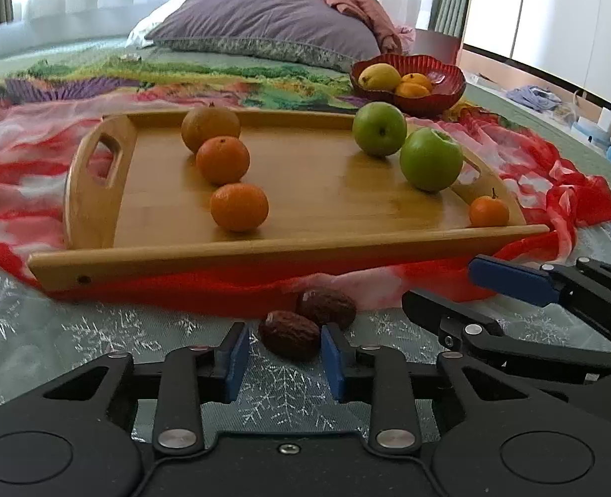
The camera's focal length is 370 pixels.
Find the depth of the spot at column 492, row 1. Use a full sentence. -> The spot at column 492, row 1 appears at a camera distance of 49.2 in.
How far is it from the spot at column 492, row 1 over to the spot at column 526, row 174? Use a full sentence. -> The spot at column 492, row 1 and the spot at column 526, row 174 sit about 54.8 in from each other.
Looking at this photo, would you say the spot at column 6, row 337 is nearer to the camera than the spot at column 216, row 54? (Y/N) -> Y
Do you think the spot at column 8, row 312 or the spot at column 153, row 96 is closer to the camera? Use a full sentence. -> From the camera's viewpoint, the closer of the spot at column 8, row 312 and the spot at column 153, row 96 is the spot at column 8, row 312.
